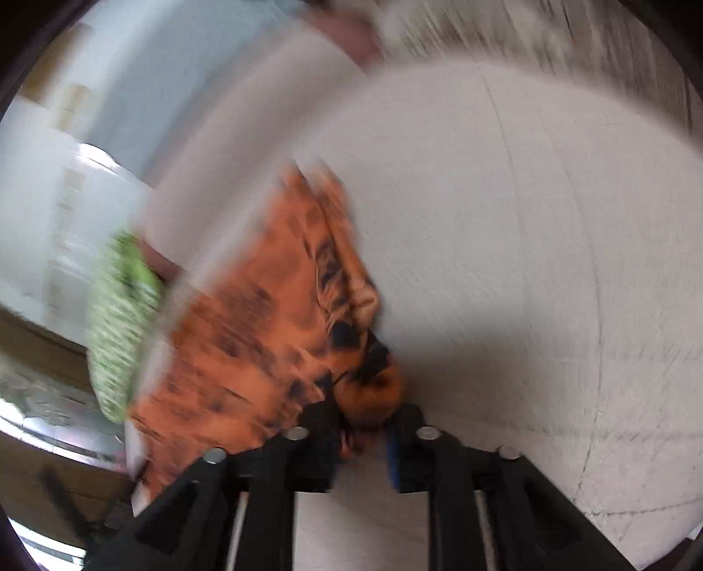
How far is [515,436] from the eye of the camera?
0.082 metres

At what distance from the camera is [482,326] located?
0.108 meters

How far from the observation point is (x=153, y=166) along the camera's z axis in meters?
0.483

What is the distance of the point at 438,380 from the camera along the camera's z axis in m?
0.114

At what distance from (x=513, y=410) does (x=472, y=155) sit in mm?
145

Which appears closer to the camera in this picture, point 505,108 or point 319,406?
point 319,406

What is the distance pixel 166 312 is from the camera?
21.60 inches

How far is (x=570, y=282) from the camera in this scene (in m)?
0.086

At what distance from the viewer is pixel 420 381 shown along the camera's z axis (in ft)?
0.391

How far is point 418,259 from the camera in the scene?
142mm

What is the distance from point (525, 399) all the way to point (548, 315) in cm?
3.5

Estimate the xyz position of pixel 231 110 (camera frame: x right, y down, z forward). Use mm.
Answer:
(-246, -389, 388)

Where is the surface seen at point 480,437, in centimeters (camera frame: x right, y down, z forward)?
(5.0, 5.2, 9.2)

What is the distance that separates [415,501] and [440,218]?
14.6cm

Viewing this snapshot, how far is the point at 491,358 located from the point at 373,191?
0.144 m

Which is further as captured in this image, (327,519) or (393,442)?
(327,519)

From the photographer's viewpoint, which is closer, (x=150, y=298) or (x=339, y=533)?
(x=339, y=533)

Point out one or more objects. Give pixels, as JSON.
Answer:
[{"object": "pillow", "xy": [118, 325]}, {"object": "orange floral garment", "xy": [263, 333]}]
